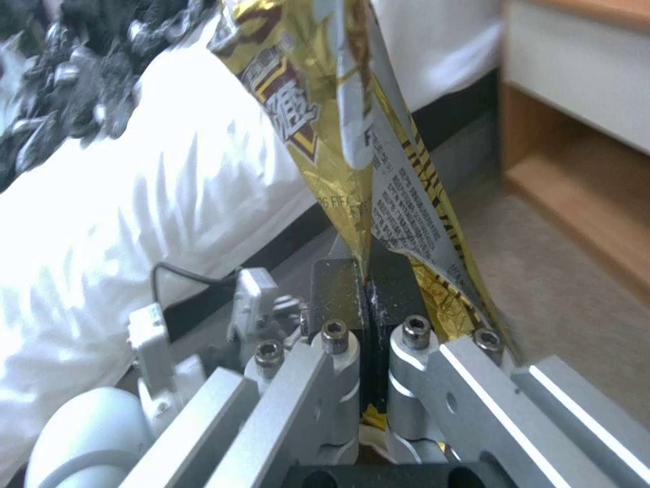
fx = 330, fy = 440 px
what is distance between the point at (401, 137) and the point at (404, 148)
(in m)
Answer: about 0.003 m
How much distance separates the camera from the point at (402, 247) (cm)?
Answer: about 13.2 cm
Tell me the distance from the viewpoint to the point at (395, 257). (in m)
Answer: about 0.121 m
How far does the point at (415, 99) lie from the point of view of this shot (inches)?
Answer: about 25.3 in
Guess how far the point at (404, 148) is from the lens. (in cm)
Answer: about 12.4 cm
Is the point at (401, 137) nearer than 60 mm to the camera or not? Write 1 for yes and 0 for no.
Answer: 0
